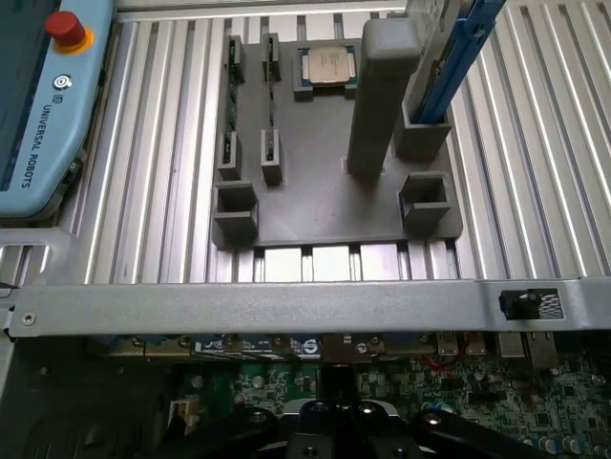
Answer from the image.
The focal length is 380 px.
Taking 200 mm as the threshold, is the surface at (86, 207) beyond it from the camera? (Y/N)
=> Y
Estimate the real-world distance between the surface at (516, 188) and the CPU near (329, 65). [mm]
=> 206
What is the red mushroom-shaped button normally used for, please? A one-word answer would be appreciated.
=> Stopping
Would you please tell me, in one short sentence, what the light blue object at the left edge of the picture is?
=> It is a Universal Robots teach pendant.
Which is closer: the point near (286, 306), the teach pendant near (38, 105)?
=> point near (286, 306)
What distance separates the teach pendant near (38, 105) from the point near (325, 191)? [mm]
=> 262
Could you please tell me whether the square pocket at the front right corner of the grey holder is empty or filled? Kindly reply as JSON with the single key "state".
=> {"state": "empty"}
